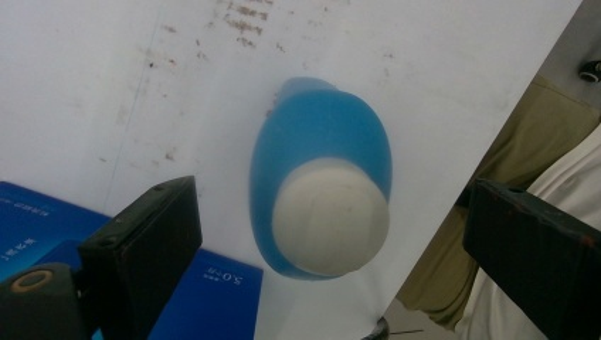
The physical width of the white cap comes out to 0.03 m.
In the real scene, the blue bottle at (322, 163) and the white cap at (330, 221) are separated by 0.02 m, point to point.
